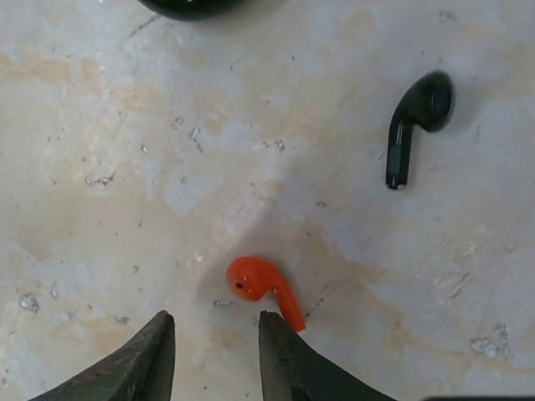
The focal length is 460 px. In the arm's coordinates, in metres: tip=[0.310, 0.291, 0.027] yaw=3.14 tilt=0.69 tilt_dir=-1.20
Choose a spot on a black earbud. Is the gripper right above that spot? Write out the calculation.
Black earbud: pixel (427, 104)
Spot straight below the gripper: (230, 307)
Error right in the image ≈ 0.057 m
Error up in the image ≈ 0.067 m
Image right, in the arm's axes = (cos(yaw), sin(yaw)) = (cos(3.14), sin(3.14)) = (-1.000, 0.002)
Image up, in the arm's axes = (-sin(yaw), cos(yaw)) = (-0.002, -1.000)
Move = error right × image right + error up × image up = 0.057 × (-1.000, 0.002) + 0.067 × (-0.002, -1.000) = (-0.057, -0.067) m
Goal = tip + move = (0.310, 0.291) + (-0.057, -0.067) = (0.253, 0.224) m
Length of the move = √((-0.057)² + (-0.067)²) = 0.088 m
Lined up (within 0.02 m)? 0.088 ≥ 0.02, so no
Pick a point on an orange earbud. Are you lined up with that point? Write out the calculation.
Orange earbud: pixel (251, 276)
Spot straight below the gripper: (230, 307)
Error right in the image ≈ 0.010 m
Error up in the image ≈ 0.014 m
Image right, in the arm's axes = (cos(yaw), sin(yaw)) = (cos(3.14), sin(3.14)) = (-1.000, 0.002)
Image up, in the arm's axes = (-sin(yaw), cos(yaw)) = (-0.002, -1.000)
Move = error right × image right + error up × image up = 0.010 × (-1.000, 0.002) + 0.014 × (-0.002, -1.000) = (-0.010, -0.014) m
Goal = tip + move = (0.310, 0.291) + (-0.010, -0.014) = (0.300, 0.277) m
Length of the move = √((-0.010)² + (-0.014)²) = 0.017 m
Lined up (within 0.02 m)? 0.017 < 0.02, so yes
